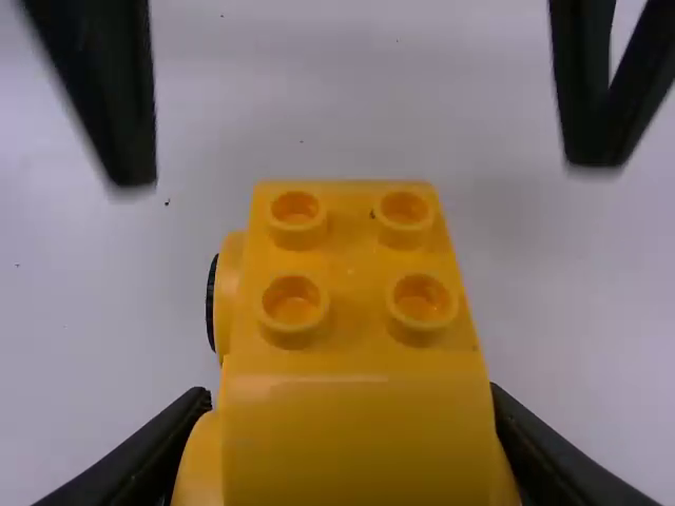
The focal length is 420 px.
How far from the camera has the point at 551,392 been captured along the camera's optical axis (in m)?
0.110

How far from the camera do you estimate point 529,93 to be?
0.209 m

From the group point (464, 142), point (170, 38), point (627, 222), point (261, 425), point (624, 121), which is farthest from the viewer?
point (170, 38)

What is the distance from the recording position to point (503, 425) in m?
0.075

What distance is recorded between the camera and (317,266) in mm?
63

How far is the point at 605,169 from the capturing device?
0.292ft

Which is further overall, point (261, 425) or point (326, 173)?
point (326, 173)

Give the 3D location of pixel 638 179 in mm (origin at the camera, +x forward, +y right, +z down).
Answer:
(168, 123, -32)

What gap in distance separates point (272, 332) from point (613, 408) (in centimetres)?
10.1

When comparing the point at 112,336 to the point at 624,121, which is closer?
the point at 624,121

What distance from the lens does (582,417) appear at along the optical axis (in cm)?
10.6

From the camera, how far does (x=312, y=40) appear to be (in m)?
0.240

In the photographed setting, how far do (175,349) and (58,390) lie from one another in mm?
30

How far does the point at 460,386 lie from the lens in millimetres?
53

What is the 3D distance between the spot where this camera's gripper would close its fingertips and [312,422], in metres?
0.046

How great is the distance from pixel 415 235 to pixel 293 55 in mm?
198

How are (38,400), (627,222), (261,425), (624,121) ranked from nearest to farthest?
(261,425)
(624,121)
(38,400)
(627,222)

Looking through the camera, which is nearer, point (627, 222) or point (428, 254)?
point (428, 254)

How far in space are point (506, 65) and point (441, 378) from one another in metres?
0.228

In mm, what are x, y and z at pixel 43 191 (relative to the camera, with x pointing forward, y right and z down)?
(152, -110, -25)

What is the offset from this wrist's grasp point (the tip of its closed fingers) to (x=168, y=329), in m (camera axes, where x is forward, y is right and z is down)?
(0.023, -0.049, -0.014)

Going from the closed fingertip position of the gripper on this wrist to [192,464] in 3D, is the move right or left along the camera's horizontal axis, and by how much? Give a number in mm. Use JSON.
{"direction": "left", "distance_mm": 25}

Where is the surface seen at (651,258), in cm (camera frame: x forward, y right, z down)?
(14.1, 10.8, 0.0)

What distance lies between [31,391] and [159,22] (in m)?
0.230

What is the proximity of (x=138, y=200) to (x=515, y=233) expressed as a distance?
0.136m

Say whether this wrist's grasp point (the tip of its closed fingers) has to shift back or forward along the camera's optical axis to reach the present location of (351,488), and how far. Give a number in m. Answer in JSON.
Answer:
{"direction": "back", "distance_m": 0.043}

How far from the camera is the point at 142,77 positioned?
0.259ft
